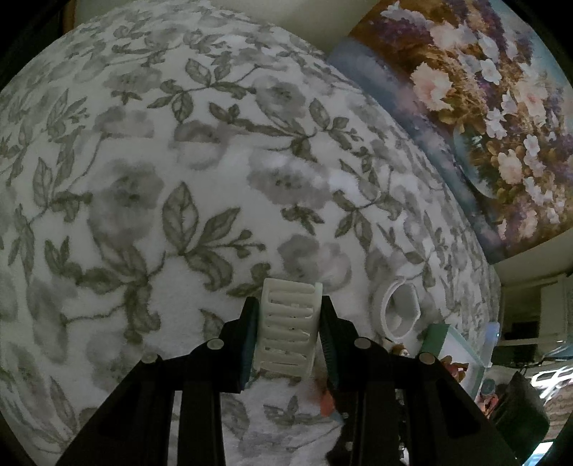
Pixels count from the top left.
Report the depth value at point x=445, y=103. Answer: 22 cm
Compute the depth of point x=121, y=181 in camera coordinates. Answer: 12 cm
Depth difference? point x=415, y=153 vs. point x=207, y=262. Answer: 15 cm
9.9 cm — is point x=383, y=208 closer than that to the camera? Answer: nope
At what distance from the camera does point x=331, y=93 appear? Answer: 23 cm
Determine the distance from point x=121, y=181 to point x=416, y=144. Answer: 41 cm
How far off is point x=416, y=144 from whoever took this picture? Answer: 30 cm
